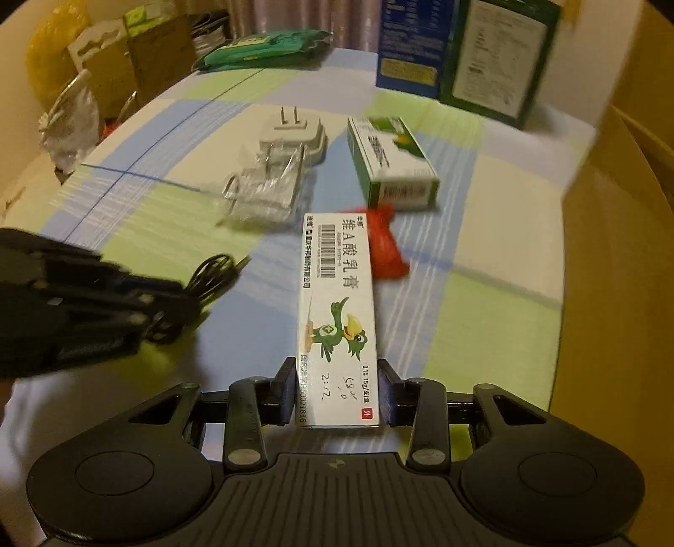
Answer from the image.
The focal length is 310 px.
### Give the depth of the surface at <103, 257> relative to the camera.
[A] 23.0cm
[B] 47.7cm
A

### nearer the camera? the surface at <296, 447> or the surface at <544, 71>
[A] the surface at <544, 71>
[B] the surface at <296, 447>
B

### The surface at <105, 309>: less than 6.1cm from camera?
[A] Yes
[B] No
B

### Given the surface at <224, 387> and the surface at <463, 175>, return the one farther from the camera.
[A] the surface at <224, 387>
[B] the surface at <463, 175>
B

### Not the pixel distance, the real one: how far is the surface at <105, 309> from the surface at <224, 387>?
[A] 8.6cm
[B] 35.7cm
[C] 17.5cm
A

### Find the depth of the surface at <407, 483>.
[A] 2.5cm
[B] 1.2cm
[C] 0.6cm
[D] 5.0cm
D

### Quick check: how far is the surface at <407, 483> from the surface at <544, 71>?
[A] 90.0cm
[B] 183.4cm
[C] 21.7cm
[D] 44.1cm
D

